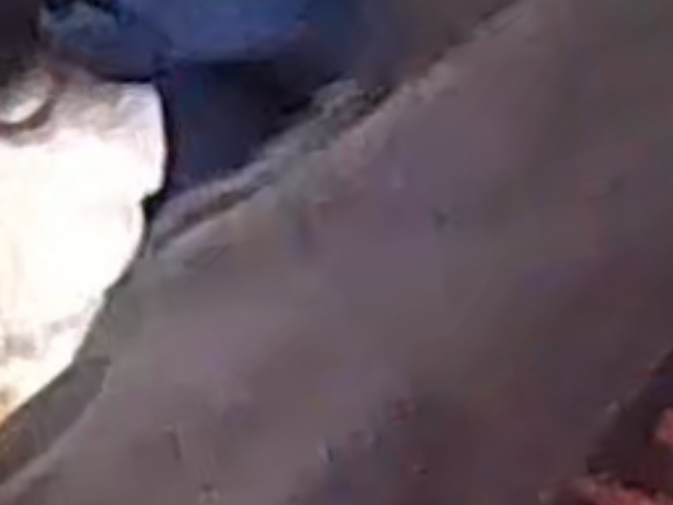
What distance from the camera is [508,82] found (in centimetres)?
26.0

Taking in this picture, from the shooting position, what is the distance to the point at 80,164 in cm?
75.2

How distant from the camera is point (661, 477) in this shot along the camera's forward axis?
0.317m

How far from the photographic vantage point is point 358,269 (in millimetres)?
273
